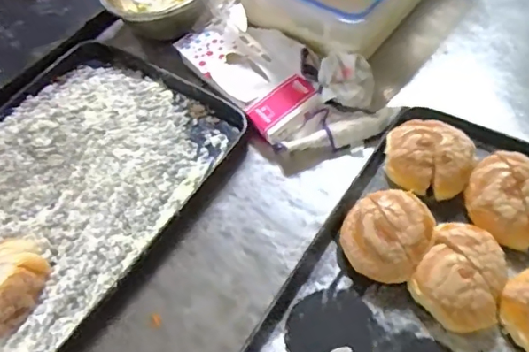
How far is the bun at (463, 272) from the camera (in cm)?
68.2
